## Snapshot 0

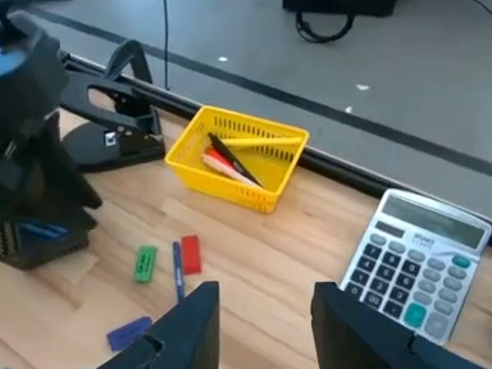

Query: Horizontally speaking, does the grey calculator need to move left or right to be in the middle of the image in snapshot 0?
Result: Left
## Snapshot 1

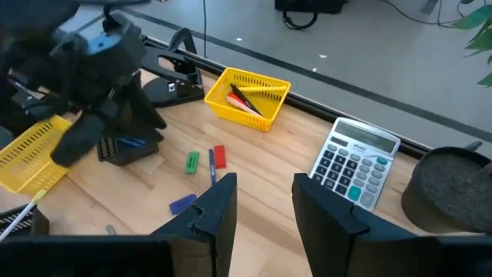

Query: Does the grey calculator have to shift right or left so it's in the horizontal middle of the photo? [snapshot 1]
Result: Left
